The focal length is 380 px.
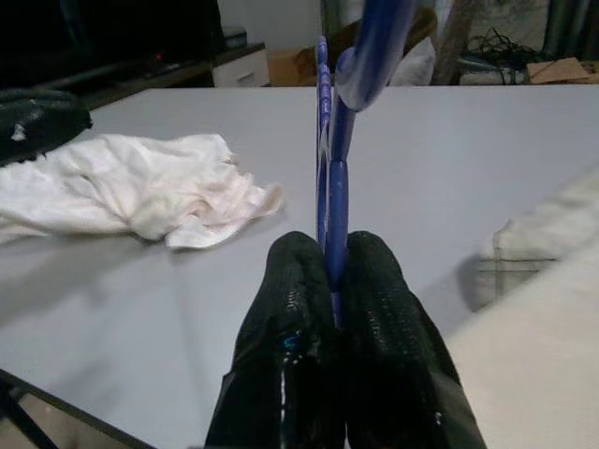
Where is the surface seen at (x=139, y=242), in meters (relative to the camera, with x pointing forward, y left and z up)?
(0.370, 0.151, -0.018)

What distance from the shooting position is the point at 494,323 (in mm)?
162

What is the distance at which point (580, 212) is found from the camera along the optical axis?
22.6 centimetres

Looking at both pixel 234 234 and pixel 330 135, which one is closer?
pixel 330 135

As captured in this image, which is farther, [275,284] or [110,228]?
[110,228]

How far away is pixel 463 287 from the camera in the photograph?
0.859ft

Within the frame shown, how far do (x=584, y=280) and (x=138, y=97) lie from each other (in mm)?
978

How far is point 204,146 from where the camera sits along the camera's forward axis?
1.774 ft

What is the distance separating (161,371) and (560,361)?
21.4 cm

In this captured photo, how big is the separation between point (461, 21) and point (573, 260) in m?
1.377

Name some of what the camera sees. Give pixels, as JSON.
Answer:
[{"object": "blue wire hanger", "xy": [329, 151]}]

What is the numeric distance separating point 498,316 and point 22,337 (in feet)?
1.045

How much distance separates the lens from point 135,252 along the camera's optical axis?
358 millimetres

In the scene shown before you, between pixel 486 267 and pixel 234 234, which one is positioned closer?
pixel 486 267

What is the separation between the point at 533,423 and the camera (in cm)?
12.5

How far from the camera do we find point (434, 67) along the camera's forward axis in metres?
1.354

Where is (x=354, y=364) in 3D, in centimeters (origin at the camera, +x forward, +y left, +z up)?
(6.2, -1.0, -2.3)

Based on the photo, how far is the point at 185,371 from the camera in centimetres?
23.7
